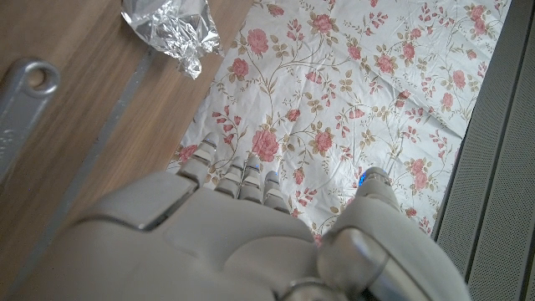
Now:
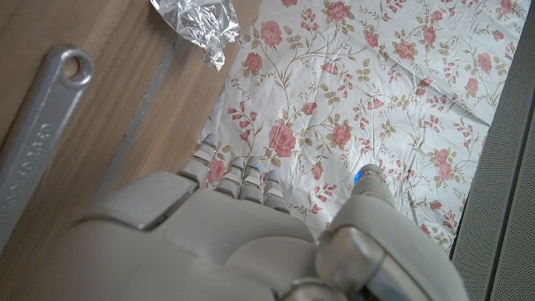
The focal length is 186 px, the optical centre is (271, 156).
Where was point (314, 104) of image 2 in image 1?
[298, 111]
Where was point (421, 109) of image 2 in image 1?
[400, 120]
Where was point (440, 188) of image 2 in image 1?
[416, 196]
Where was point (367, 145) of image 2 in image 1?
[347, 153]
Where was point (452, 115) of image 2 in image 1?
[428, 127]
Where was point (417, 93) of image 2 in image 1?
[396, 105]
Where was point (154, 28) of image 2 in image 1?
[127, 38]
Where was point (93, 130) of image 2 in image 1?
[61, 134]
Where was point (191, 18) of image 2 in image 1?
[166, 29]
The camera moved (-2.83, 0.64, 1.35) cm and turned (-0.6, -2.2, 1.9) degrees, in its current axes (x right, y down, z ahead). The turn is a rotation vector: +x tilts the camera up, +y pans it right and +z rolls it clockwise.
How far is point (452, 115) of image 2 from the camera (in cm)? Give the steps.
Same point in image 1: (428, 127)
Lens distortion: small
Without the rotation = (428, 127) rotated by (0.6, 2.2, -1.9) degrees = (440, 118)
Disparity in x = 440 − 452 = -12 px
Pixels from centre = 440 − 271 = 169 px
Depth = (focal length × move right − pixels from centre × move ahead) / disparity = (186 × (-2.83) − 169 × 1.35) / (-12) = (-526.38 − 228.15) / (-12) = -754.53 / (-12) = 62.9 cm
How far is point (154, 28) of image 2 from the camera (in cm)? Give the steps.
Same point in image 1: (127, 38)
Lens distortion: small, but non-square pixels can throw off triangulation
Estimated depth ≈ 16.9 cm
